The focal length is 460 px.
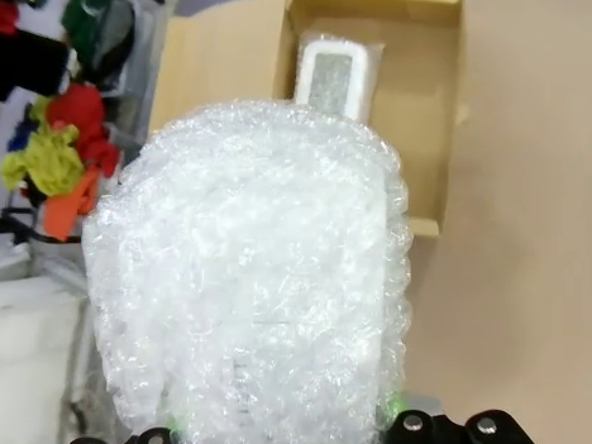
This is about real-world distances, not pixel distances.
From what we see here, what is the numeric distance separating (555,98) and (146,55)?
1.464 m

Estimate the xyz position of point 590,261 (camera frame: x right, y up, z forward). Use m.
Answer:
(0.330, -0.040, 0.442)

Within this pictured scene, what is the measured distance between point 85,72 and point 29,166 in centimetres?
39.6

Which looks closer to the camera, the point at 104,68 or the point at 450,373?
the point at 450,373

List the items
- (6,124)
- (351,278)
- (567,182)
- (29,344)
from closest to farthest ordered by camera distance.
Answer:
(351,278), (567,182), (29,344), (6,124)

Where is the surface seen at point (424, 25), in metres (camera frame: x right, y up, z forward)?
(0.151, 0.231, 0.494)

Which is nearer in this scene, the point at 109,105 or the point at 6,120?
the point at 109,105

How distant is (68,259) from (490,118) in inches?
67.62

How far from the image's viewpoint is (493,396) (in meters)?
0.471

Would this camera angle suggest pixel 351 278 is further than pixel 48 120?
No

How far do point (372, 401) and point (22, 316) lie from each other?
1.618m

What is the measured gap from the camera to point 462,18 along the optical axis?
41.7 cm

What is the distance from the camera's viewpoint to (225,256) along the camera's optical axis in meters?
0.109

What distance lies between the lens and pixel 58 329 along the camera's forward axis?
5.151ft

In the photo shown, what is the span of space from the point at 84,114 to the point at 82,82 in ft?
0.520

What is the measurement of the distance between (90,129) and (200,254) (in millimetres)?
1553

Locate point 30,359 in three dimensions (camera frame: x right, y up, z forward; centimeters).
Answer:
(-97.5, -50.0, 144.3)

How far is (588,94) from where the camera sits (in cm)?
44.1

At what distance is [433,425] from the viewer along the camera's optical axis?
0.101 metres

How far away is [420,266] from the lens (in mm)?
500

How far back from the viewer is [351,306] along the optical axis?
0.108m

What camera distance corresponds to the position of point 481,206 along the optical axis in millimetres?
480

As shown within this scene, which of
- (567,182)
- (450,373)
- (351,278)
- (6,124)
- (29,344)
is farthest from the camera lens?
(6,124)
